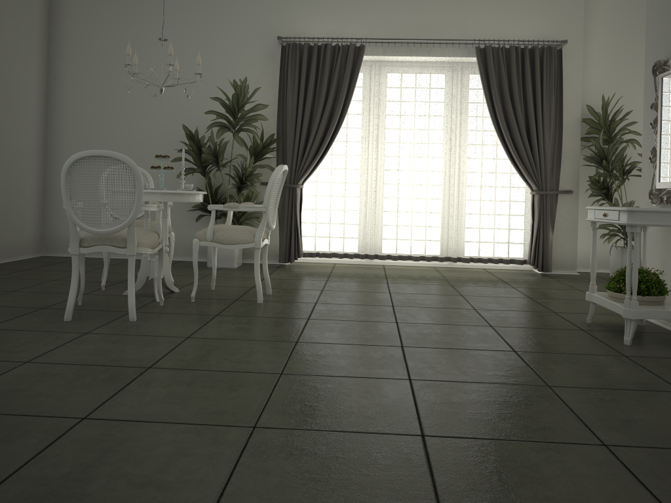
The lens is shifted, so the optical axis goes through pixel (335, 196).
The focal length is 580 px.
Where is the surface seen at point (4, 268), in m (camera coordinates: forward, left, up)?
(5.86, 3.36, -0.72)

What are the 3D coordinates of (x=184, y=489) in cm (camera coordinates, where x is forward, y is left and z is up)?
(159, 41, -80)

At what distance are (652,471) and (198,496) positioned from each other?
1.36 meters

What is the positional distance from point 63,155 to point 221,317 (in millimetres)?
4331

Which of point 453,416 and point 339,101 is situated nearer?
point 453,416

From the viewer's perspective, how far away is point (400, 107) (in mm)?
6757

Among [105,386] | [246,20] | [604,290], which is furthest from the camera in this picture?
[246,20]

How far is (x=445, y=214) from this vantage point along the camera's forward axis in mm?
6746

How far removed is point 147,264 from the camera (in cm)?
453

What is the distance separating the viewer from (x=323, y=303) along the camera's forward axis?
4.42 metres

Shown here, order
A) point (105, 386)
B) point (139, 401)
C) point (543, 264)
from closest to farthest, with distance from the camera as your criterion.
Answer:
point (139, 401) < point (105, 386) < point (543, 264)

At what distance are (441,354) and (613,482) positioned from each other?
1.38m

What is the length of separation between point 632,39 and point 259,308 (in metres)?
5.68

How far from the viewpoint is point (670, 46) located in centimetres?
398

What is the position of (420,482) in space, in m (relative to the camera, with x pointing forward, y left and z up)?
(1.67, -0.24, -0.82)

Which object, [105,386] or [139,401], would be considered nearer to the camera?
[139,401]

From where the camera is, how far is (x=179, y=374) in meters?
2.59

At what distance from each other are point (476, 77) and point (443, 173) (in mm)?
1182

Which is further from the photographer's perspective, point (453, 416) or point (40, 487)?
point (453, 416)

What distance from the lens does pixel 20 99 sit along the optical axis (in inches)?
258

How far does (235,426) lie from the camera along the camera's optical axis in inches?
79.9

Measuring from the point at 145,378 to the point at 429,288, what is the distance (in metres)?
3.27

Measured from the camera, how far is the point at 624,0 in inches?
275
